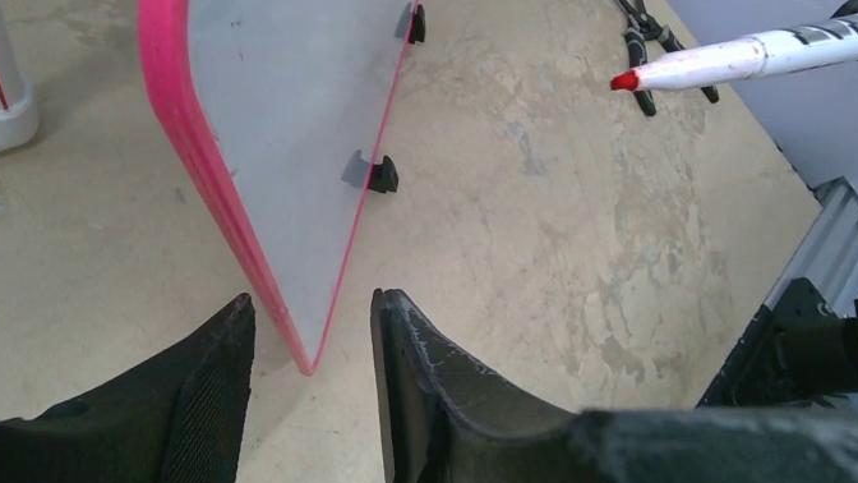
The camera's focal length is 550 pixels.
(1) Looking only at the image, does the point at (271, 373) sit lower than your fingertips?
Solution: yes
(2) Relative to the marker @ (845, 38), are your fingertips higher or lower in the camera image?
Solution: lower
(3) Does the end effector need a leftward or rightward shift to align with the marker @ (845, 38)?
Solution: right
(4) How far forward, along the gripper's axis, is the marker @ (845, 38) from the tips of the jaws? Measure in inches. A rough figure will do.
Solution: 1 inch
